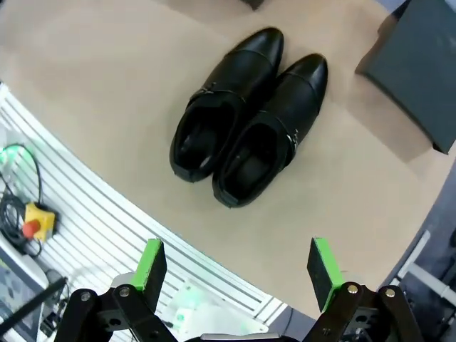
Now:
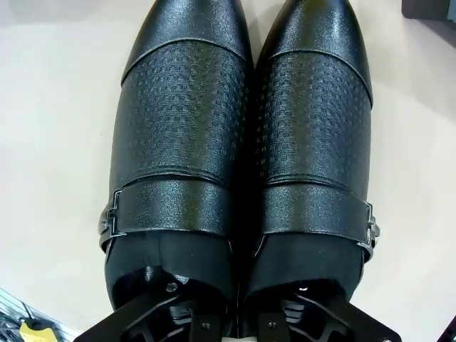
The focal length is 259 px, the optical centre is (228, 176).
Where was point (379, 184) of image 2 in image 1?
[316, 148]
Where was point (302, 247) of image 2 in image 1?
[269, 114]
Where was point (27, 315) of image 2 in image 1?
[34, 201]
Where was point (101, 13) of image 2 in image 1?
[215, 26]
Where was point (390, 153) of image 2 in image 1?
[326, 134]
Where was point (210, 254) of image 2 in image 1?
[240, 105]
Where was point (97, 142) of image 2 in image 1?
[191, 79]
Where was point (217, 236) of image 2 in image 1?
[244, 102]
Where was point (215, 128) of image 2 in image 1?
[253, 78]
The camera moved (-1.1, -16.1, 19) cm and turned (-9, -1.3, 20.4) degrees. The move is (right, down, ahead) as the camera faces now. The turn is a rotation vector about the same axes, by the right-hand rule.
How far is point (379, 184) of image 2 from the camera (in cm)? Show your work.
In image 1: (316, 148)
Lens distortion: too large to triangulate
Estimated depth ~ 19.1 cm
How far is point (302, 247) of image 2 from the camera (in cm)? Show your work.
In image 1: (269, 114)
Lens distortion: small
Corrected for the turn = (269, 114) rotated by (9, 1.3, -20.4) degrees = (244, 57)
Disparity in y = 57 - 247 = -190 px
Pixels from centre = 57 - 176 = -119 px
Depth = (focal length * move down - pixels from centre * move ahead) / disparity = (259 * (-16.1) - (-119) * 19) / (-190) = (-4169.9 - (-2261)) / (-190) = -1908.9 / (-190) = 10.0 cm
